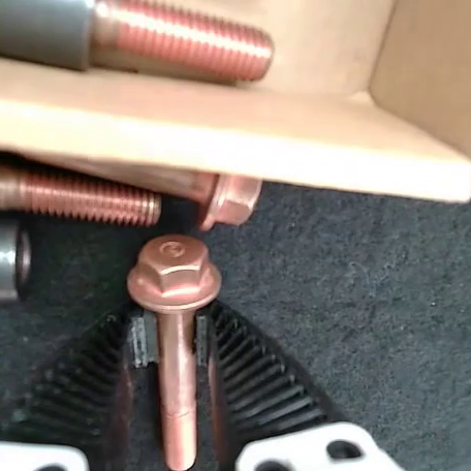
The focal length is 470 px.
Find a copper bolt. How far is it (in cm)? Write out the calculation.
Pixel: (143, 28)
Edge pixels: (94, 19), (271, 57)
Size in pixels = √((271 − 94)² + (57 − 19)²) = 181 px
Physical size ≈ 3.6 cm
Distance = focal length × physical size / size in pixels = 470 × 3.6 / 181 = 9.3 cm
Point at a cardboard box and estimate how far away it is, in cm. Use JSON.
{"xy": [386, 97], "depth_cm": 11.3}
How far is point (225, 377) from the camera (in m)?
0.098
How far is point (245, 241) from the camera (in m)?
0.140
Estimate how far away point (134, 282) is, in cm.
11.5
